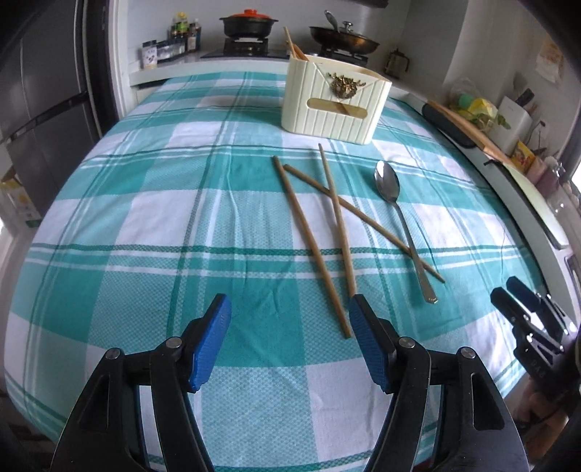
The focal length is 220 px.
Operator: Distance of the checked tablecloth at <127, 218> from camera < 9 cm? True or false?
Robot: false
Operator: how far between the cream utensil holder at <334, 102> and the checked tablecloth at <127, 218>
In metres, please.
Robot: 0.321
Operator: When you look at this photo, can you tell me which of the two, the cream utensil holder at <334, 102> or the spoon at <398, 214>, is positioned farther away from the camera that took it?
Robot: cream utensil holder
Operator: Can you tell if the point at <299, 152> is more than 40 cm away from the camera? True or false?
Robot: false
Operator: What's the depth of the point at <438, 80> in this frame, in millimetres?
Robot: 660
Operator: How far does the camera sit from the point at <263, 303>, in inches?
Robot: 6.5
